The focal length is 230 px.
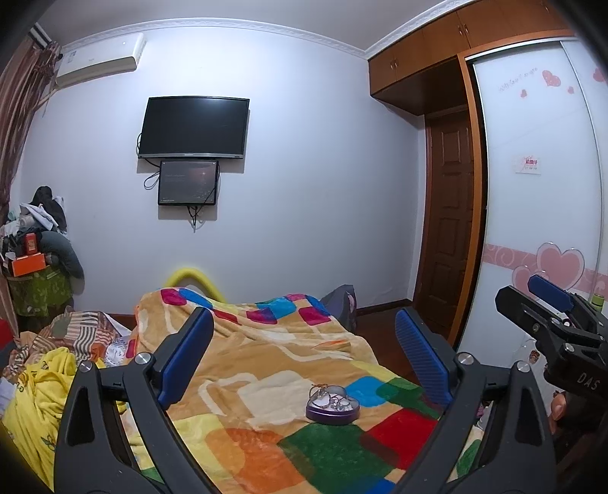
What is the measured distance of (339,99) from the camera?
1643 millimetres

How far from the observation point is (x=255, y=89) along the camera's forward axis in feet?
4.572

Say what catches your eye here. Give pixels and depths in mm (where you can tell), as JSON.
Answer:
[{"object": "small screen", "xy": [189, 182], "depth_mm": 1293}, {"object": "yellow cloth", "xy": [34, 396]}, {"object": "patchwork blanket", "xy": [265, 365], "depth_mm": 500}, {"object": "purple heart-shaped tin", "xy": [332, 408], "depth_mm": 366}, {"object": "white wardrobe", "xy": [539, 190]}, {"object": "wooden door", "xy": [448, 224], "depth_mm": 1794}]

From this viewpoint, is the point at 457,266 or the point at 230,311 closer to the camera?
the point at 230,311

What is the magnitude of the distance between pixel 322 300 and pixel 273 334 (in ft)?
3.238

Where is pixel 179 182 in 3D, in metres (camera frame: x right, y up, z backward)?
(-0.775, 0.385, -1.269)

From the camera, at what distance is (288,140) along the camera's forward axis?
1.556 metres

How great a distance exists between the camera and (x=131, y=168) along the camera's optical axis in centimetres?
117.8

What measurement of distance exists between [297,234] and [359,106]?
1.229m

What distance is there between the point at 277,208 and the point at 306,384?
1.299 m

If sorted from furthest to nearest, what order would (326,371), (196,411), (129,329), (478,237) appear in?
(478,237) > (129,329) > (326,371) > (196,411)

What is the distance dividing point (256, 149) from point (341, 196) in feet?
2.404

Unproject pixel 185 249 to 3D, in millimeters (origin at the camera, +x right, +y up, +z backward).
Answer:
(-795, -30, -1420)

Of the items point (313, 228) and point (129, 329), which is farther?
point (313, 228)

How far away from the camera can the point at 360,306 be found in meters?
2.060

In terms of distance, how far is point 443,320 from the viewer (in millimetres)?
1798

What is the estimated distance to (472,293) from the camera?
103.2 cm

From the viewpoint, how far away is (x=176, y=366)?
0.226ft
